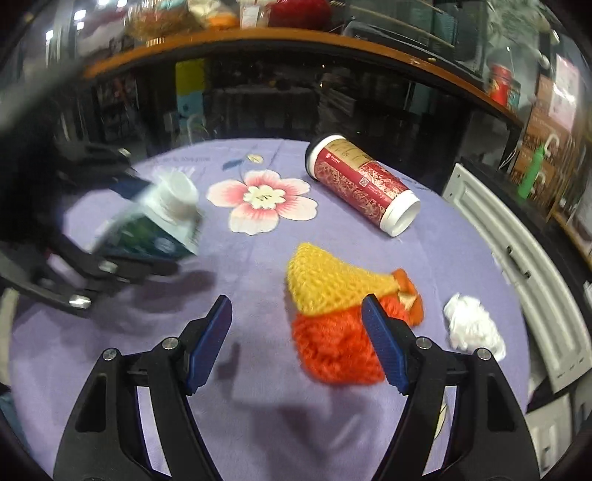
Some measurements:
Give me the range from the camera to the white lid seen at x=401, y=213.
24.4cm
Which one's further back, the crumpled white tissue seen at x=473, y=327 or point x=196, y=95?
Point x=196, y=95
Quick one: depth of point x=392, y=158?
132.9cm
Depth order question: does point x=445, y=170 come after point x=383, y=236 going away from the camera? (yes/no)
Yes
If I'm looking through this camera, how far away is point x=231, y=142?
48.9cm
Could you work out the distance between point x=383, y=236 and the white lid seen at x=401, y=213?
4.6cm
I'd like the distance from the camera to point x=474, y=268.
24.7cm
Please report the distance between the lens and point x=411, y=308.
18.2cm
